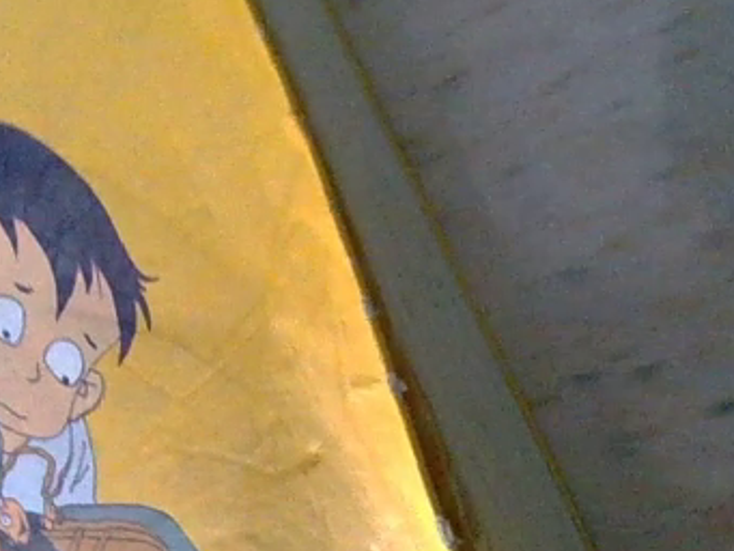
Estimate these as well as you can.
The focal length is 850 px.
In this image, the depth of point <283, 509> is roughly 10cm.
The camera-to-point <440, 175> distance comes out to 10cm.
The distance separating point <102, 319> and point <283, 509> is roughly 3cm.
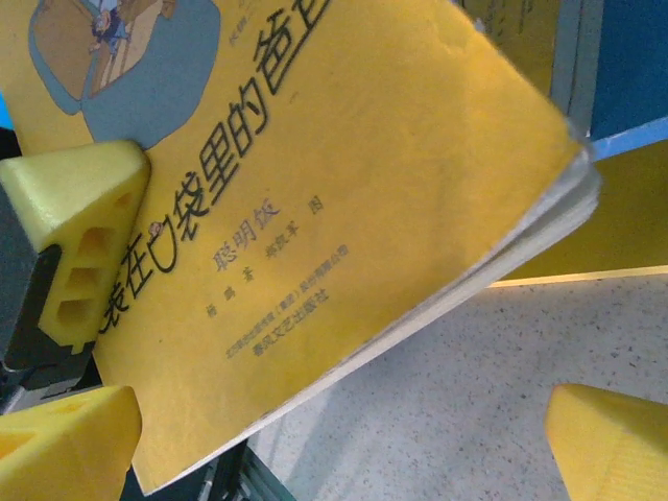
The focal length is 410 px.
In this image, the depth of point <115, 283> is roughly 13cm.
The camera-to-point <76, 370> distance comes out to 13cm.
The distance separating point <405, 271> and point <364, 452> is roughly 40cm.
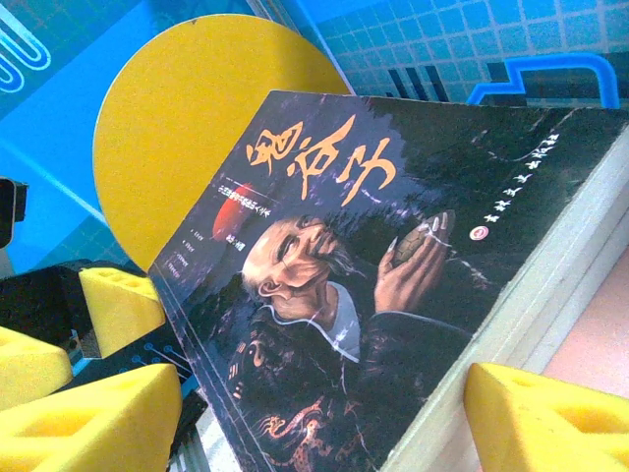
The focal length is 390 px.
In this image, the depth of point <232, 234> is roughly 20cm.
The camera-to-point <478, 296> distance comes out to 9cm.
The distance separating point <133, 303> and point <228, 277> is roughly 9cm.
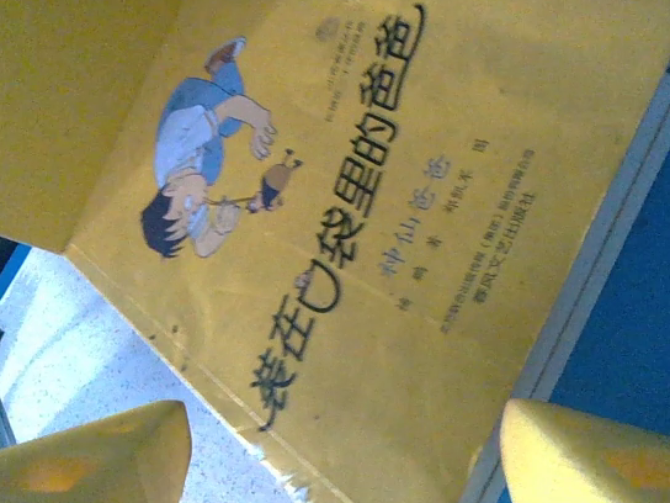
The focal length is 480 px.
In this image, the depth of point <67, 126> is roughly 21cm.
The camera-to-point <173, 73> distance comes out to 22cm.
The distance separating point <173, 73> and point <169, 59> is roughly 1cm.
